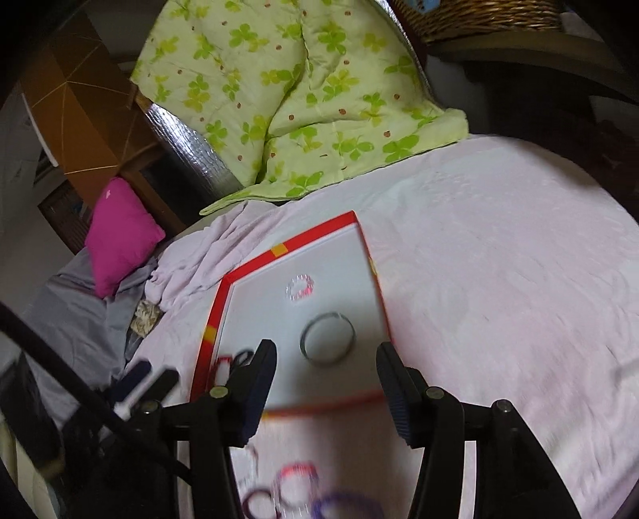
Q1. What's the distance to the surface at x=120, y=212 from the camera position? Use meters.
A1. It's 0.61 m away.

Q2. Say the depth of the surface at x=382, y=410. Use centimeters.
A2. Roughly 19 cm.

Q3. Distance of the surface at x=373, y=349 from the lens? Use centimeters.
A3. It's roughly 23 cm from the lens.

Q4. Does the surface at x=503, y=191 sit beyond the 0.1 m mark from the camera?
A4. yes

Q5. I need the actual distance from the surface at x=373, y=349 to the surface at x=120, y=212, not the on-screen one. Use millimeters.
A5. roughly 906 mm

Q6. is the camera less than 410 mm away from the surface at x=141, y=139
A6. no

